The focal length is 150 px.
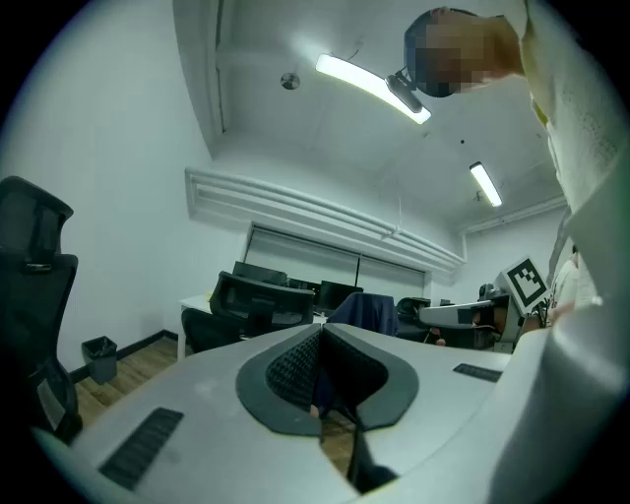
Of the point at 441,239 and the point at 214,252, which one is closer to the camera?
the point at 214,252

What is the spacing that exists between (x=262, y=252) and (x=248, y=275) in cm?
51.9

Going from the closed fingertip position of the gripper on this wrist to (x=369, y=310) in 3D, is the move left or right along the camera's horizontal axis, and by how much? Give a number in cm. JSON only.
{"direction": "right", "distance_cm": 30.2}

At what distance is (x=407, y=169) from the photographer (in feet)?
6.91

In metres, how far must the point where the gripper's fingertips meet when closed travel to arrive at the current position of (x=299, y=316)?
0.41

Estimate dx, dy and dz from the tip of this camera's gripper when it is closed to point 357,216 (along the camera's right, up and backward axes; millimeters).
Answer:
(477, 475, -1589)

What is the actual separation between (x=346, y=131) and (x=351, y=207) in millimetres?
1143

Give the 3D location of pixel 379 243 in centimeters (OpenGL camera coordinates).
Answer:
(100.3, 12.8, -227.6)

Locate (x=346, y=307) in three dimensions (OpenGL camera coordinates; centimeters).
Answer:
(17.3, -33.4, -84.4)

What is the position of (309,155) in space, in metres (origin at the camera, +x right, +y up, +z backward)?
(-0.118, 1.562, -2.152)

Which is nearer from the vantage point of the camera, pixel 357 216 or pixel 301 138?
pixel 357 216

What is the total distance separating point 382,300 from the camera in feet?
2.70

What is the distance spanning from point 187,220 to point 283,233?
1341 millimetres

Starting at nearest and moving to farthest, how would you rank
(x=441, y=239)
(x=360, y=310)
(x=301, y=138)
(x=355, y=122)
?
(x=360, y=310) < (x=355, y=122) < (x=301, y=138) < (x=441, y=239)

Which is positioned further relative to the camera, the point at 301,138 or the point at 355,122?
the point at 301,138

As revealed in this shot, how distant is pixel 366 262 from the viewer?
2446 mm

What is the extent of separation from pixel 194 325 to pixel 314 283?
1870mm

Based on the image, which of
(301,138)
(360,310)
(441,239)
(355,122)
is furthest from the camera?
(441,239)

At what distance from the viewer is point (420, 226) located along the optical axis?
249.6cm

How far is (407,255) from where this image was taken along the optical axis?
2.47m

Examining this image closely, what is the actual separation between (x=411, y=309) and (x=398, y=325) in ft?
1.36

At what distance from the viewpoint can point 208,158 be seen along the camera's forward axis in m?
1.55

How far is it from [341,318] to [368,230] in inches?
57.85

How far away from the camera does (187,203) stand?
4.800 feet

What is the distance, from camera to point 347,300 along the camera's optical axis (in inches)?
33.79

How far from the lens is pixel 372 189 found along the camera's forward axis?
2.37 m

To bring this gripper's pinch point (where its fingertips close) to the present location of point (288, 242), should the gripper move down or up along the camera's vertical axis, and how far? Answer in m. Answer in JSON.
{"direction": "up", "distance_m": 0.185}
